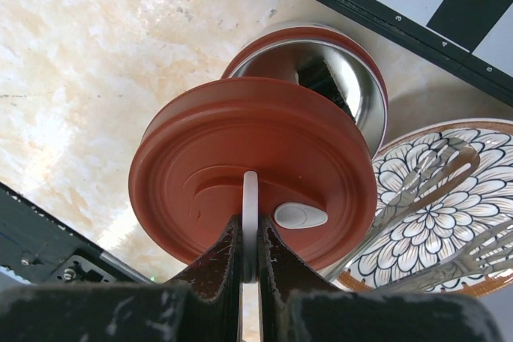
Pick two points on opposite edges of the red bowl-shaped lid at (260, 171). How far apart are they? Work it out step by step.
Actual size ≈ 10.1 cm
Opposite edges: (131, 166), (374, 177)
Apparent size = sqrt((374 - 131)^2 + (177 - 166)^2) = 243 px
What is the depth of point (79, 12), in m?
0.23
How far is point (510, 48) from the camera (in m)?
0.20
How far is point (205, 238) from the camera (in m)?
0.16
